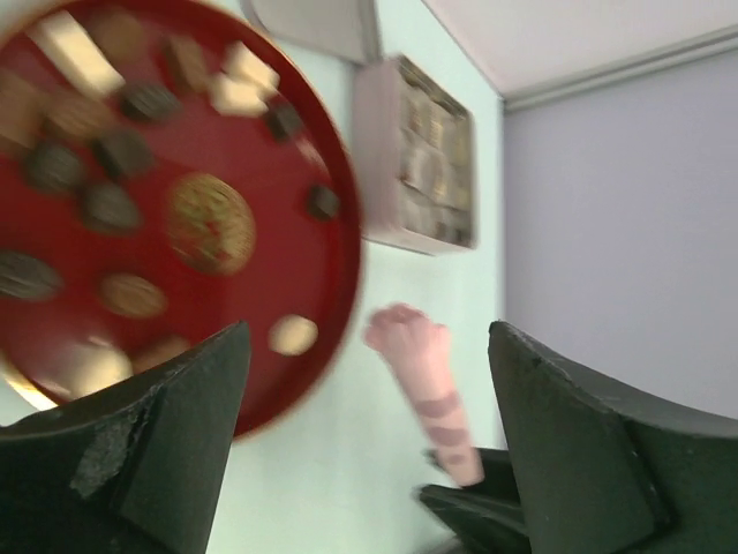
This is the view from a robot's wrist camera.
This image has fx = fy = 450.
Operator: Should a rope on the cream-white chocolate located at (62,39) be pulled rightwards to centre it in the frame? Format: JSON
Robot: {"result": "yes"}
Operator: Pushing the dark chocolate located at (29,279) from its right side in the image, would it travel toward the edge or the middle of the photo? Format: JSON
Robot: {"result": "the edge"}
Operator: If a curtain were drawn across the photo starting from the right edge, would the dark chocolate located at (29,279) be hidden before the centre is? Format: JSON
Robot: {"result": "no"}
